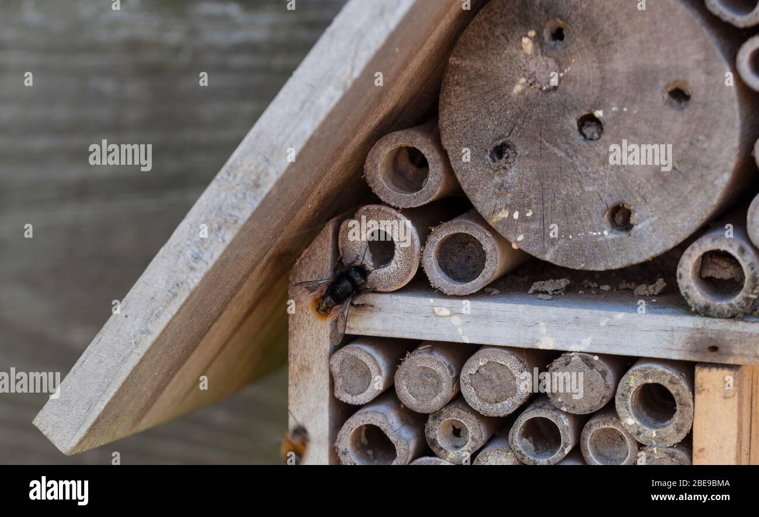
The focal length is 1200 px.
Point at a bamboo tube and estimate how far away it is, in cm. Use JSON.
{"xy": [467, 255], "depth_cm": 21.9}
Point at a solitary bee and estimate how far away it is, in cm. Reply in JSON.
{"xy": [337, 294], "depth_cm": 21.2}
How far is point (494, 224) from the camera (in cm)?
20.9
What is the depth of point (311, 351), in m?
0.223
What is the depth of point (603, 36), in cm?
19.5
